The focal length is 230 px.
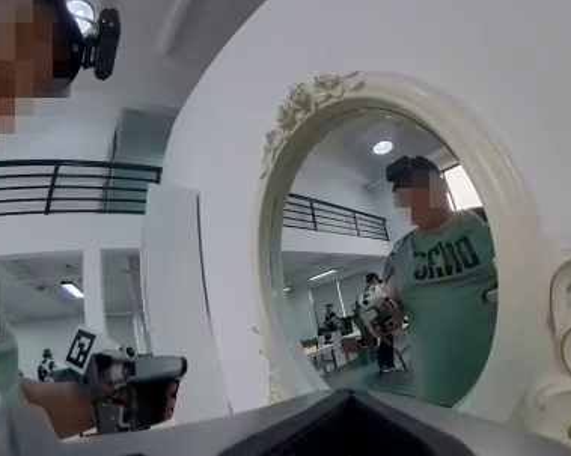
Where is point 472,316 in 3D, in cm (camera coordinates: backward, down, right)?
(-19.7, 10.0, 22.2)

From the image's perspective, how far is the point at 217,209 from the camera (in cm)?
96.6

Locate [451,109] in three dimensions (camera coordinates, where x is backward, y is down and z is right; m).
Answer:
(-0.219, -0.155, 0.184)

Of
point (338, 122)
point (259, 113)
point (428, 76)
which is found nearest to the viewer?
point (428, 76)

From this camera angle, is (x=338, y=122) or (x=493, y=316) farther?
(x=338, y=122)

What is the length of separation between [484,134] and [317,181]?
1.094ft

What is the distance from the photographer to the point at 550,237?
12.0 centimetres

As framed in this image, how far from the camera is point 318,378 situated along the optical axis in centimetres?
41.3

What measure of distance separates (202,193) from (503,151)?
1233mm

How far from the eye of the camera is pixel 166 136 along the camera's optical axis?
421.4 cm

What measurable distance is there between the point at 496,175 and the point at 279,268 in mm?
467

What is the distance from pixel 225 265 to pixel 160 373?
1.960 ft

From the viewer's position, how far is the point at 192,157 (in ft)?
5.190

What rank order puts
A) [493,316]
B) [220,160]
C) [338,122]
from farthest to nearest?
[220,160]
[338,122]
[493,316]

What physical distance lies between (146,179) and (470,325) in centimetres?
447.5

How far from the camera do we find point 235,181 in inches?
31.74

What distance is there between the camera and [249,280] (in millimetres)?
666

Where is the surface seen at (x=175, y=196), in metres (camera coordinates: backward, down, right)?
(-1.228, -0.178, -0.580)

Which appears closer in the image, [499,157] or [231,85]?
[499,157]

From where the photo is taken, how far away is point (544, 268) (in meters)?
0.119

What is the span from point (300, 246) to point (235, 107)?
2.272 feet

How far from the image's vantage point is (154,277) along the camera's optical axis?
1006 millimetres

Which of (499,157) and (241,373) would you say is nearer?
(499,157)
